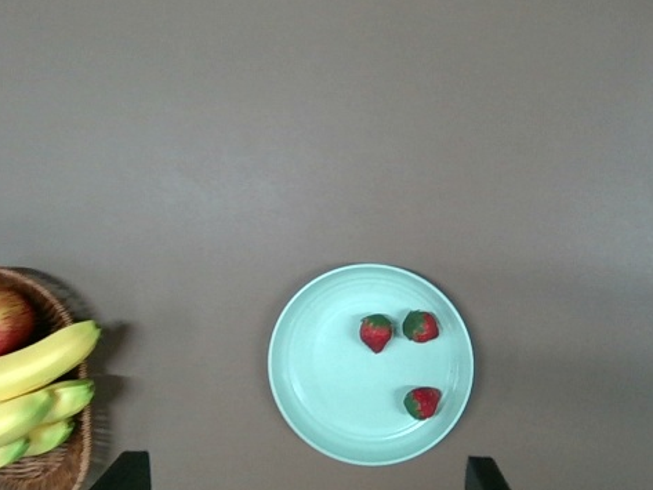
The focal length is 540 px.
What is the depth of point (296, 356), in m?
0.54
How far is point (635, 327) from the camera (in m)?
0.51
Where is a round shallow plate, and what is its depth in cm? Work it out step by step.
Position in the image: (340, 392)
Endpoints: (269, 364), (472, 364)
Span in the image = 472 - 269 = 203 px
Actual span ≈ 19.7 cm
Depth = focal length · actual span / span in the image = 540 · 19.7 / 203 = 52.4 cm
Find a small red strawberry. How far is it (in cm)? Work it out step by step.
Position in the image: (376, 327)
Endpoints: (364, 343), (387, 317)
Span in the image = √((387 - 364)² + (343 - 317)²) = 35 px
Actual span ≈ 3.3 cm
Depth = focal length · actual span / span in the image = 540 · 3.3 / 35 = 50.9 cm
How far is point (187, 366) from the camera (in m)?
0.56
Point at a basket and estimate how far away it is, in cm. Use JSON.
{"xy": [39, 485], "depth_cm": 58.0}
